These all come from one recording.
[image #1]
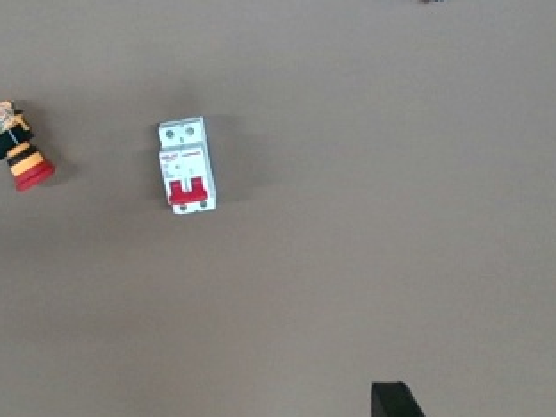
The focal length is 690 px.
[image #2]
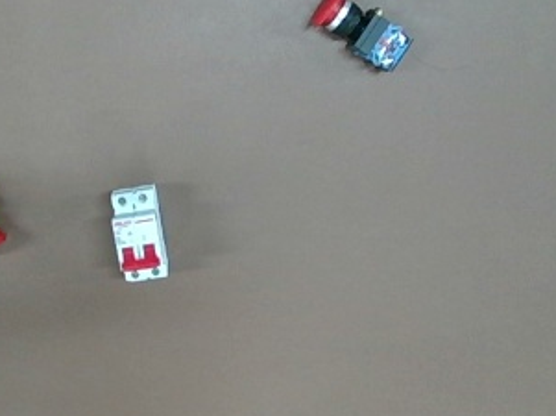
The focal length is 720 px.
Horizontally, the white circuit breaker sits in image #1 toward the left.
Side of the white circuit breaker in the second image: left.
